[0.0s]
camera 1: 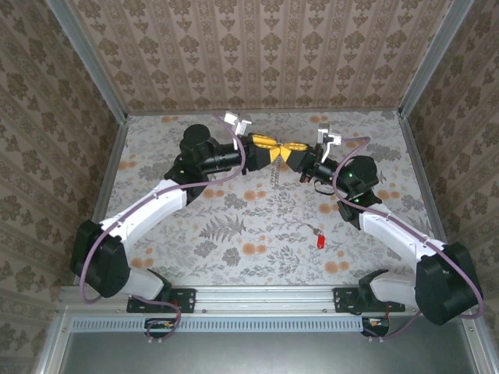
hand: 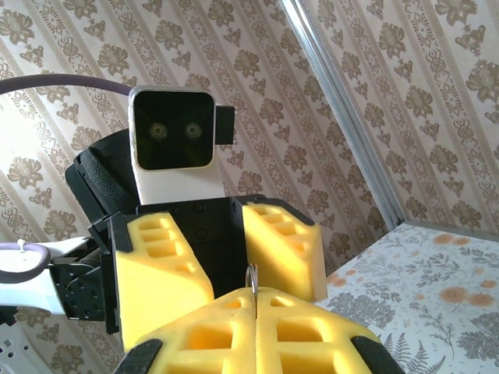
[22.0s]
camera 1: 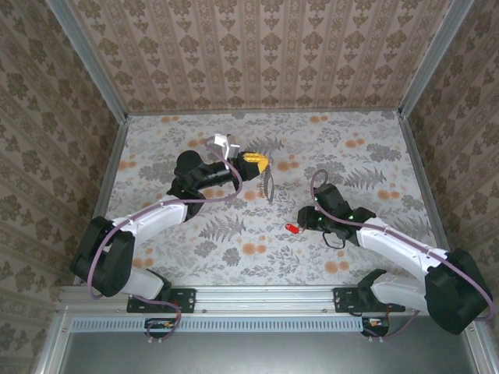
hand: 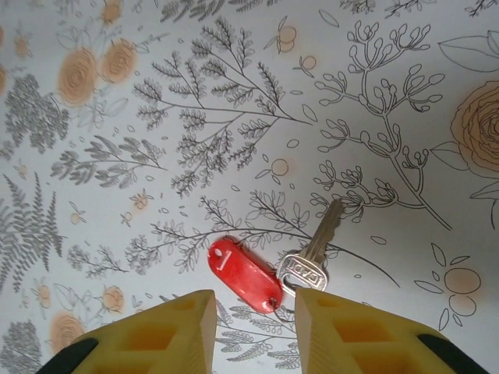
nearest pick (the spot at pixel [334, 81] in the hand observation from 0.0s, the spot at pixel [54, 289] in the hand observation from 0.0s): The spot at pixel [54, 289] in the hand observation from 0.0s.
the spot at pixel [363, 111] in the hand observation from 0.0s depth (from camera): 31.1 in.
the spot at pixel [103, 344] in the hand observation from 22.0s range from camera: 2.5 in.
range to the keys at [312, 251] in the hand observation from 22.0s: 5.9 in.
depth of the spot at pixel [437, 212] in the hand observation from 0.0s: 29.2 in.
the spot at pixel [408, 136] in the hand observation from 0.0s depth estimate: 27.4 in.
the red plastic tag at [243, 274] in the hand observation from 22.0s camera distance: 6.4 in.
